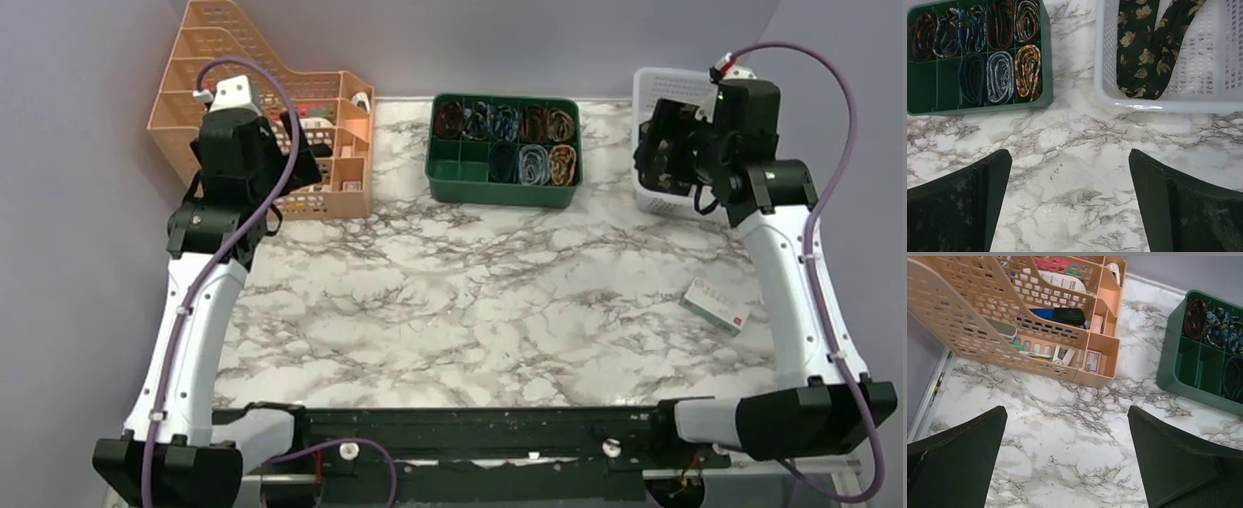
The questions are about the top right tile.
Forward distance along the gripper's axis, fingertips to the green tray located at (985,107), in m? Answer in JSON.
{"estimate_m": 0.195}
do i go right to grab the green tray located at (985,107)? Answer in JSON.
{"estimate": false}
